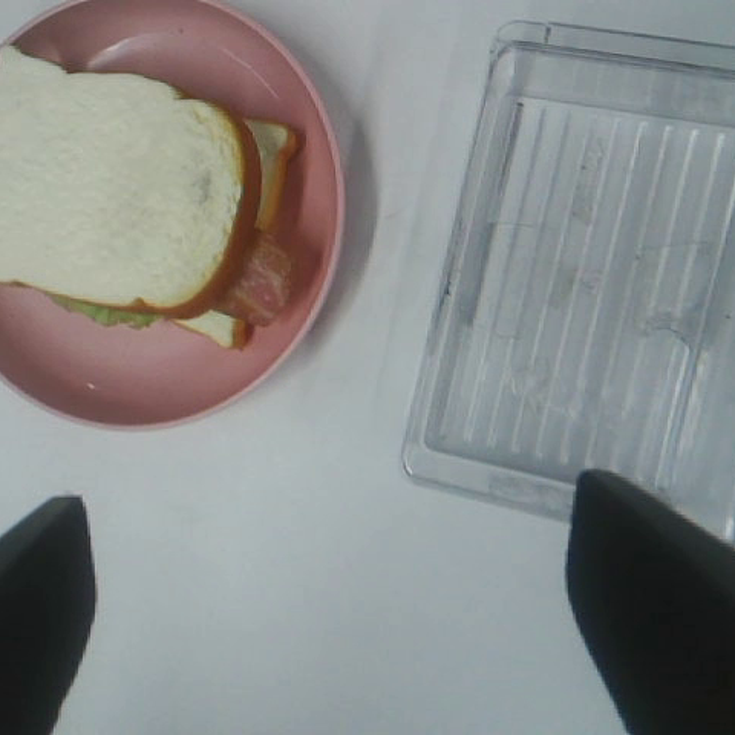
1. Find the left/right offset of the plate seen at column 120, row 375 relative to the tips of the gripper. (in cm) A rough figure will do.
Roughly 10 centimeters left for the plate seen at column 120, row 375.
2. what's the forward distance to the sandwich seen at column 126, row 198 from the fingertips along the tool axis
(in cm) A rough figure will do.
Close to 23 centimeters.
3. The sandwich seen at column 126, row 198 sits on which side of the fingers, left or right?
My answer: left.
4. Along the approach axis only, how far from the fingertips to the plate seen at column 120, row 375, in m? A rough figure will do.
0.26 meters in the pointing direction.
